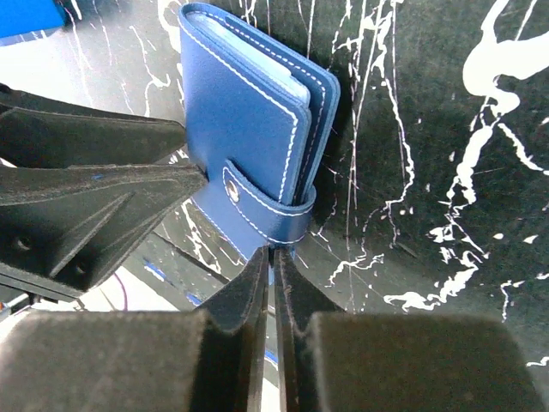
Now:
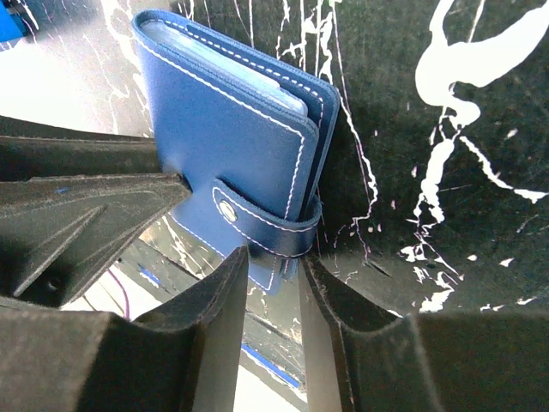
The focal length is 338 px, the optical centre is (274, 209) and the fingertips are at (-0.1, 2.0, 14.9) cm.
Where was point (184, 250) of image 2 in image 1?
[201, 240]
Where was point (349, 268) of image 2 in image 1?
[376, 251]
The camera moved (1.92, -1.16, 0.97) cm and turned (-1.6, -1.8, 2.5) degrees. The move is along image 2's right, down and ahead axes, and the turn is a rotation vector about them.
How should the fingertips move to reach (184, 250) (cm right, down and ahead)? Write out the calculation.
In image 1: (201, 240)
Lens distortion: small
With the camera's turn undone = (201, 240) rotated by (1.6, 1.8, -2.5) degrees = (213, 233)
Shift in x = 213 - 184 = 29 px
Pixels from centre = 213 - 274 = -61 px
Depth = (focal length * move right - pixels from centre * move ahead) / shift = (338 * 1.92 - (-61) * 0.97) / 29 = (648.96 - (-59.17)) / 29 = 708.13 / 29 = 24.4 cm
Right of the camera = (x - centre x) * depth / focal length = (184 - 274) * 24.4 / 338 = -6.5 cm
Down from the camera = (y - centre y) * depth / focal length = (250 - 209) * 24.4 / 338 = 3.0 cm
From the fingertips = (right, down, depth) - fingertips = (-6.5, 3.0, 24.4) - (-0.1, 2.0, 14.9) = (-6.4, 1.0, 9.5) cm
Between the fingers? no
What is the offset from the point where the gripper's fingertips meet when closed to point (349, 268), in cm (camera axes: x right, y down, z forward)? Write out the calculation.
In image 1: (376, 251)
Lens distortion: small
With the camera's turn undone = (376, 251) rotated by (1.6, 1.8, -2.5) degrees = (389, 237)
Shift in x = 389 - 349 = 40 px
Pixels from centre = 389 - 274 = 115 px
Depth = (focal length * move right - pixels from centre * move ahead) / shift = (338 * 1.92 - 115 * 0.97) / 40 = (648.96 - 111.55) / 40 = 537.41 / 40 = 13.4 cm
Right of the camera = (x - centre x) * depth / focal length = (349 - 274) * 13.4 / 338 = 3.0 cm
Down from the camera = (y - centre y) * depth / focal length = (268 - 209) * 13.4 / 338 = 2.3 cm
From the fingertips = (right, down, depth) - fingertips = (3.0, 2.3, 13.4) - (-0.1, 2.0, 14.9) = (3.1, 0.3, -1.5) cm
Between the fingers? maybe
